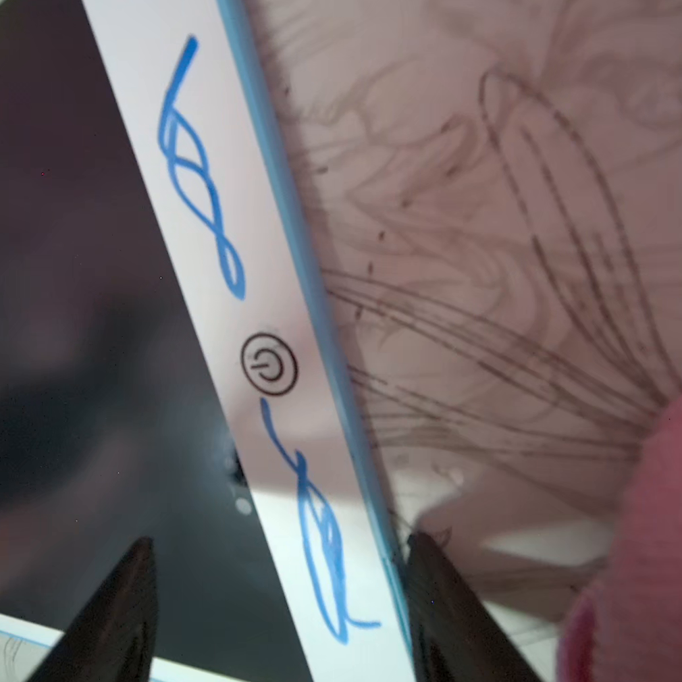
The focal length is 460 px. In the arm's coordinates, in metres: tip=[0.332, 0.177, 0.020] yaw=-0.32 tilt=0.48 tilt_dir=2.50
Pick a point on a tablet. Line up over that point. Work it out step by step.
Tablet: pixel (21, 258)
Where the gripper would land: (303, 528)
Error right in the picture ≈ -0.080 m
Error up in the picture ≈ 0.053 m
Picture right, in the arm's axes = (cos(yaw), sin(yaw)) = (cos(-0.32), sin(-0.32)) = (0.949, -0.315)
Picture up, in the arm's axes = (-sin(yaw), cos(yaw)) = (0.315, 0.949)
Move = error right × picture right + error up × picture up = -0.080 × (0.949, -0.315) + 0.053 × (0.315, 0.949) = (-0.059, 0.075) m
New position = tip + move = (0.332, 0.177) + (-0.059, 0.075) = (0.273, 0.252) m
Distance to move = √((-0.059)² + 0.075²) = 0.095 m
Lined up before moving (within 0.02 m)? 0.095 ≥ 0.02, so no
